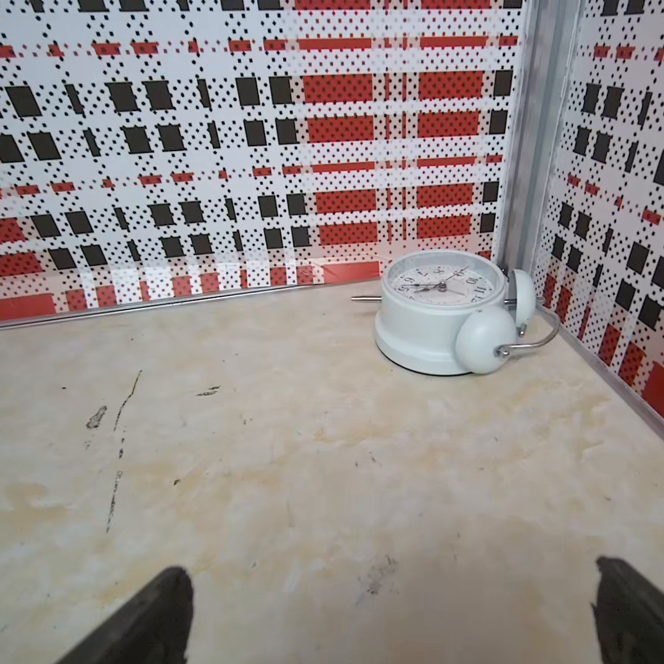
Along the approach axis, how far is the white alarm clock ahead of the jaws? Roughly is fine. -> It's 23 cm.
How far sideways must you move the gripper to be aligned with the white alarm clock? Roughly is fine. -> 5 cm to the right, more or less.
